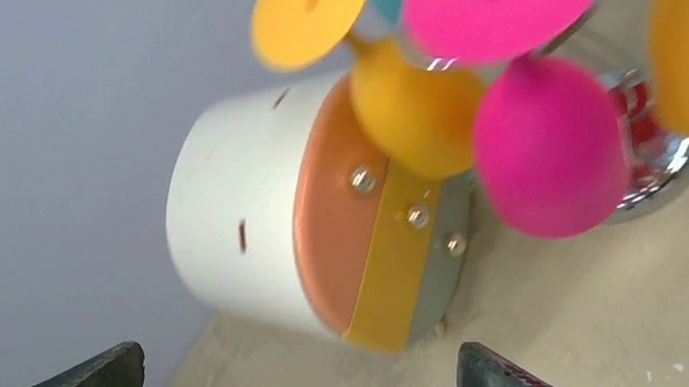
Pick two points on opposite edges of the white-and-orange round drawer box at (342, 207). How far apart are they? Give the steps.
Actual size ~ 27.0 cm
Edges: (177, 164), (465, 240)
Size in pixels = sqrt((465 - 177)**2 + (240 - 164)**2) = 298 px
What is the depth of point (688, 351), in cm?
41.0
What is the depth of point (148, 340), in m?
0.74
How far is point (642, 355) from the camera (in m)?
0.43
